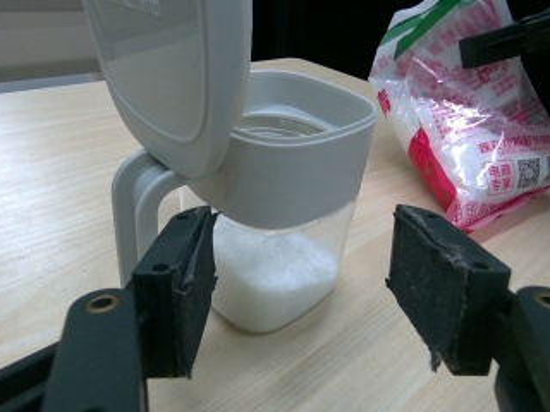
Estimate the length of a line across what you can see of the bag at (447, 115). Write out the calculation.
True size ~ 10.7 cm
Edges: (397, 135), (529, 83)
Size in the image = sqrt((529 - 397)**2 + (135 - 83)**2) = 142 px
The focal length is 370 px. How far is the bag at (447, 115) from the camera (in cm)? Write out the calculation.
Depth = focal length * true size / size in the image = 370 * 10.7 / 142 = 27.9 cm
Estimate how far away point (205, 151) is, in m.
0.105
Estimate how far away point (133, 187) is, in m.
0.136
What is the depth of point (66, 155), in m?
0.298
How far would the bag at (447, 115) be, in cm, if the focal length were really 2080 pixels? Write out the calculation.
Depth = focal length * true size / size in the image = 2080 * 10.7 / 142 = 156.7 cm
